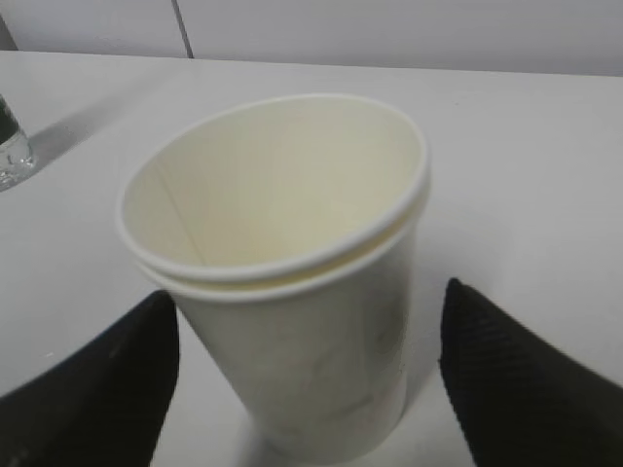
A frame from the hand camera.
The distance separating the bottle from the fingertips is 29.2 cm.
The green label is located 29.1 cm from the end effector's fingertips.
